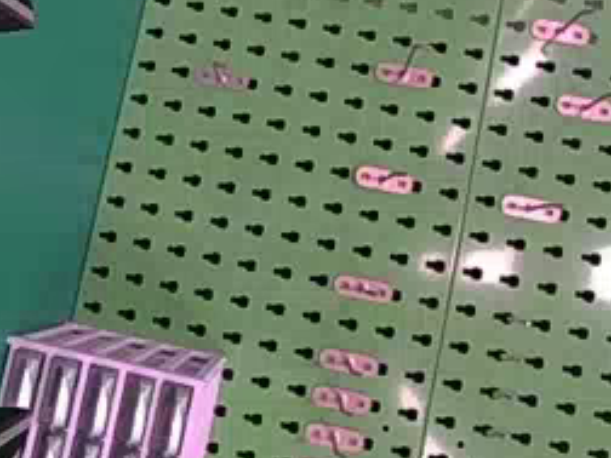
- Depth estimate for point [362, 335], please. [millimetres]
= 706
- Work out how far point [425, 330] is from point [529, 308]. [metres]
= 0.140
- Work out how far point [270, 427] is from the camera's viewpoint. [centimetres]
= 69.9
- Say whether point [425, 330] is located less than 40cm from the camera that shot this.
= no
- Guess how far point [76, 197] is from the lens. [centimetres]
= 64.6
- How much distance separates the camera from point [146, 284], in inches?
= 27.9
